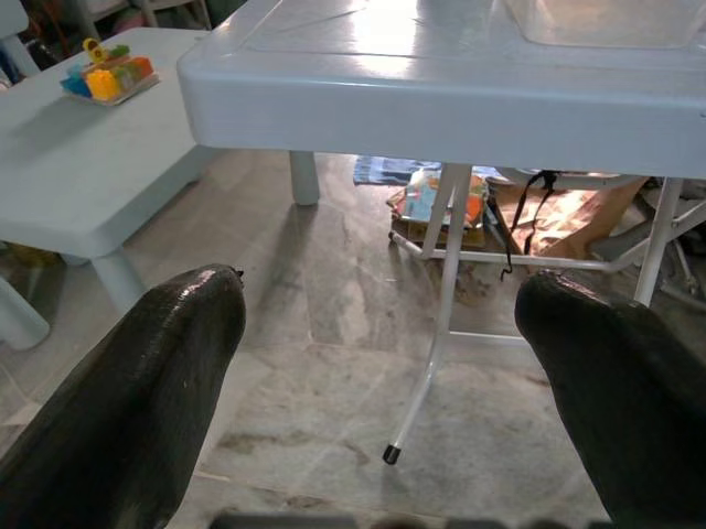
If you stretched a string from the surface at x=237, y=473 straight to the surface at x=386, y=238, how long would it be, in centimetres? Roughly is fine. 69
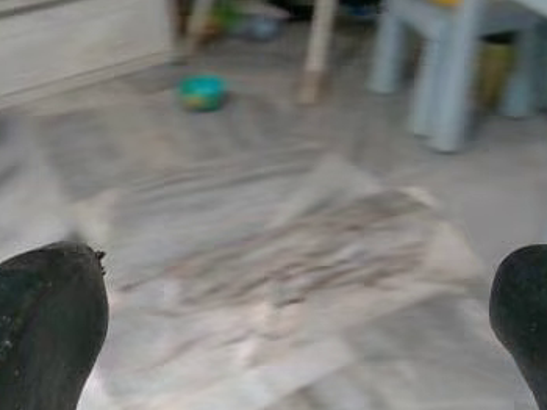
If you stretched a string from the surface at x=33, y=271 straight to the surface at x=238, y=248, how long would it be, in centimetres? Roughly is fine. 114
